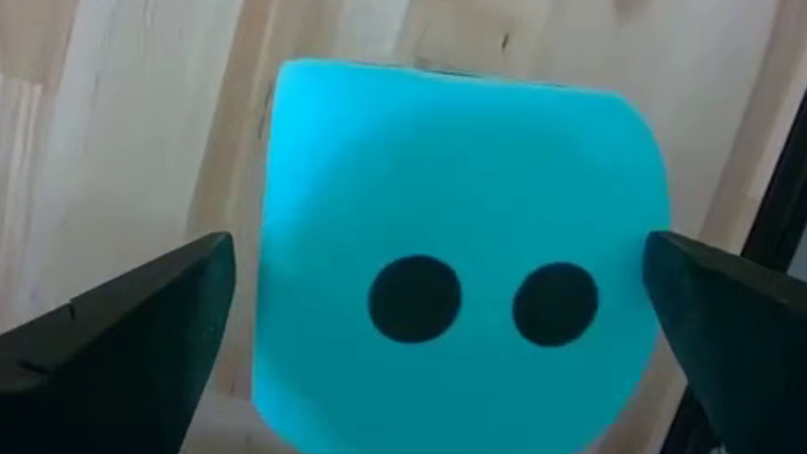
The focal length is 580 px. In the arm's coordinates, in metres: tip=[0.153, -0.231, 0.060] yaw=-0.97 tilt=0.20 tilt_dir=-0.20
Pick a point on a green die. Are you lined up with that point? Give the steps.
Green die: pixel (458, 236)
Going straight down, the gripper lands at: (443, 252)
Error right in the picture ≈ 0.000 m
Error up in the picture ≈ 0.007 m
Picture right, in the arm's axes = (cos(yaw), sin(yaw)) = (cos(-0.97), sin(-0.97)) = (0.565, -0.825)
Picture up, in the arm's axes = (-sin(yaw), cos(yaw)) = (0.825, 0.565)
Move = error right × picture right + error up × picture up = 0.000 × (0.565, -0.825) + 0.007 × (0.825, 0.565) = (0.006, 0.004) m
Goal = tip + move = (0.153, -0.231) + (0.006, 0.004) = (0.159, -0.227) m
Distance to move = √(0.006² + 0.004²) = 0.007 m
Lined up (within 0.02 m)? 0.007 < 0.02, so yes
